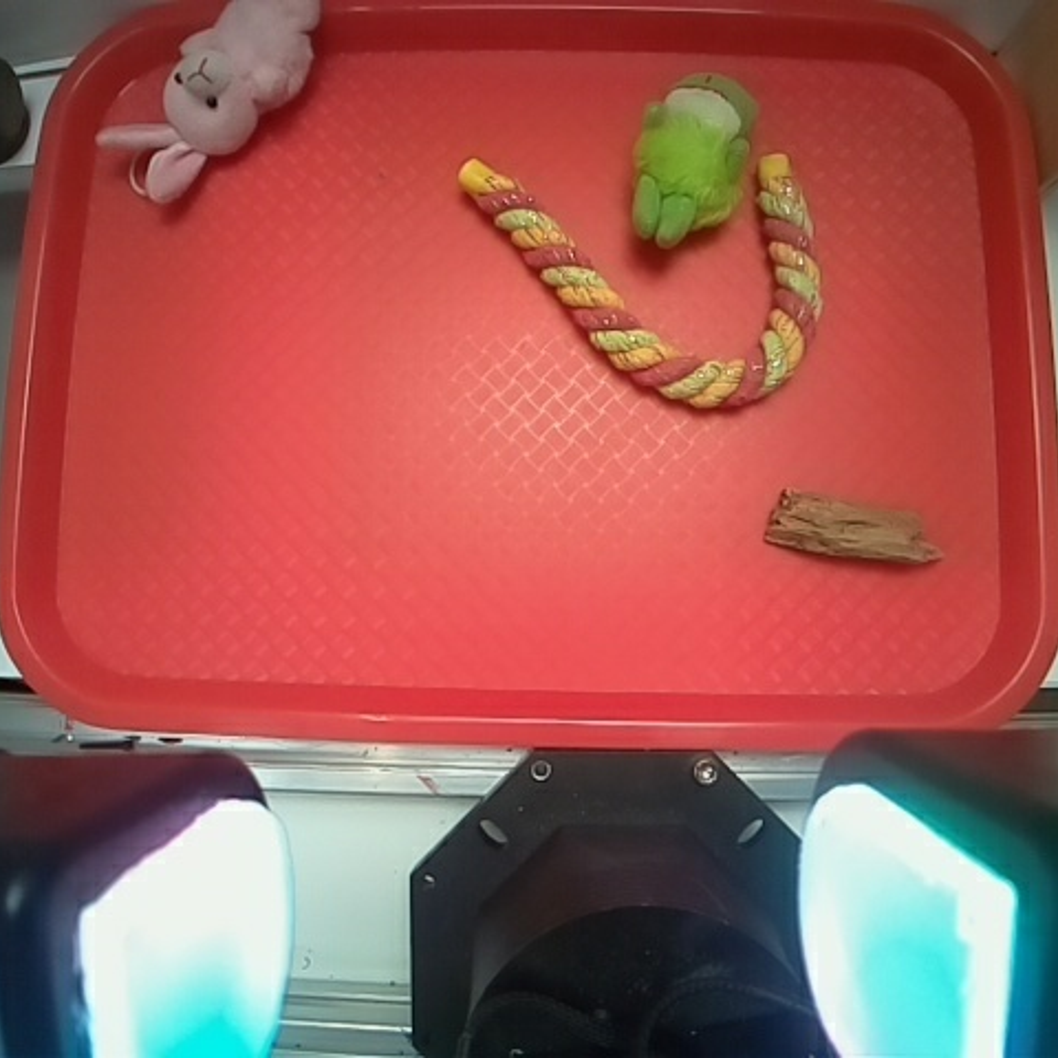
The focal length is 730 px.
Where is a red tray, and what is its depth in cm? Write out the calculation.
Location: (331, 552)
Endpoints: (12, 375), (1050, 375)
Span in pixels = 1050 - 12 = 1038 px
Actual span ≈ 42.2 cm
Distance from the camera = focal length × actual span / span in pixels = 730 × 42.2 / 1038 = 29.7 cm
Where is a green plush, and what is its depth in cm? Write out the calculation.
Location: (693, 159)
Endpoints: (636, 151), (744, 172)
Span in pixels = √((744 - 636)² + (172 - 151)²) = 110 px
Actual span ≈ 4.3 cm
Distance from the camera = focal length × actual span / span in pixels = 730 × 4.3 / 110 = 28.5 cm
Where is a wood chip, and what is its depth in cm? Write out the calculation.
Location: (849, 530)
Endpoints: (770, 516), (939, 549)
Span in pixels = √((939 - 770)² + (549 - 516)²) = 172 px
Actual span ≈ 6.8 cm
Distance from the camera = focal length × actual span / span in pixels = 730 × 6.8 / 172 = 28.9 cm
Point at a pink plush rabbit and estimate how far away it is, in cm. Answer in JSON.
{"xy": [210, 87], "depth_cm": 28.2}
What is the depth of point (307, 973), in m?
0.275
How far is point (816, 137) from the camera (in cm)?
29.8
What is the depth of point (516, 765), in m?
0.267
